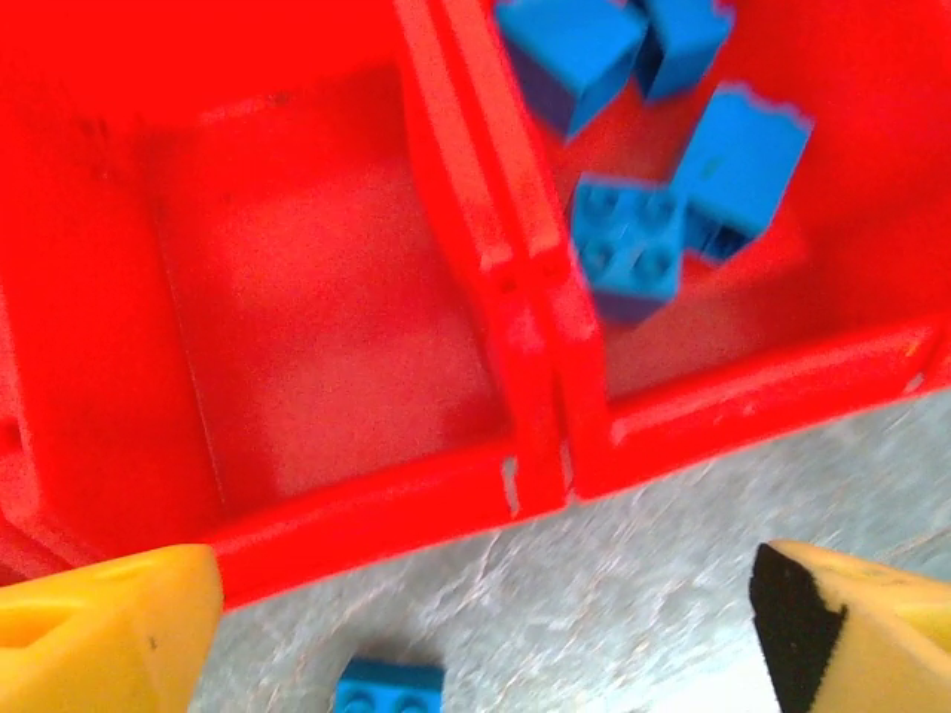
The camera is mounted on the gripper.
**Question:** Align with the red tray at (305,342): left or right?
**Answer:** Left, as far as I can tell.

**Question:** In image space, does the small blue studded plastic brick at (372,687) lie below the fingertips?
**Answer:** Yes.

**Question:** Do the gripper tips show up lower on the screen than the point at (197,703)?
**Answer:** No.

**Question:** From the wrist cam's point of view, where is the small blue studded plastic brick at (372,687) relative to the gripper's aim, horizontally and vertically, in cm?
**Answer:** Shift 3.1 cm to the left and 9.2 cm down.

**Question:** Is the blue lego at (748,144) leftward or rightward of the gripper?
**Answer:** Right.

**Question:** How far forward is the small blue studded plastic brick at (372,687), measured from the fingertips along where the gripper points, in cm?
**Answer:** Around 4.4 cm to go.

